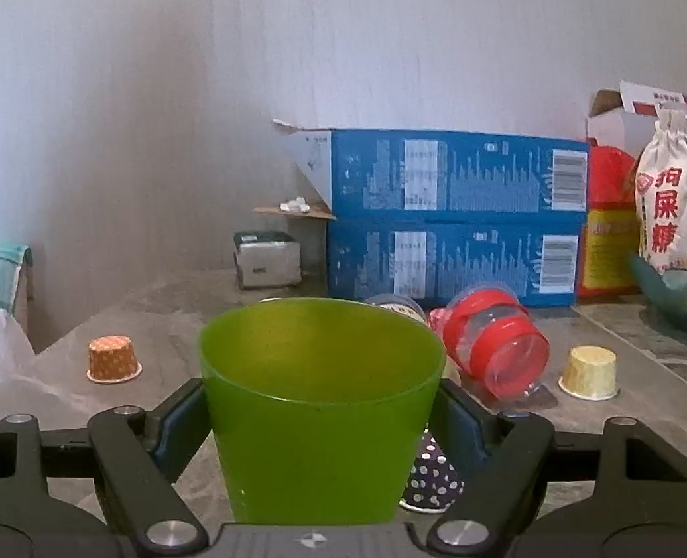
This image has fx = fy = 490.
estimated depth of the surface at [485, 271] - 55 cm
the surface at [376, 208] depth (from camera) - 53 cm
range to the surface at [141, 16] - 71 cm
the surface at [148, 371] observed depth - 38 cm
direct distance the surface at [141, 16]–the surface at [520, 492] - 88 cm
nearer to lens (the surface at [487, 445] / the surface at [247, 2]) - the surface at [487, 445]
